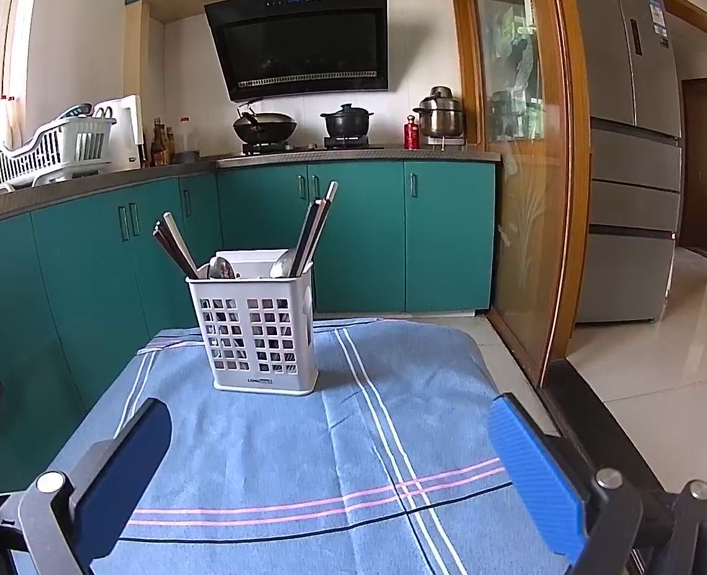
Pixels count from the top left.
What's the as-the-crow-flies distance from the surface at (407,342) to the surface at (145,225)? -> 91 cm.
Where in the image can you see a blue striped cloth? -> (313,485)
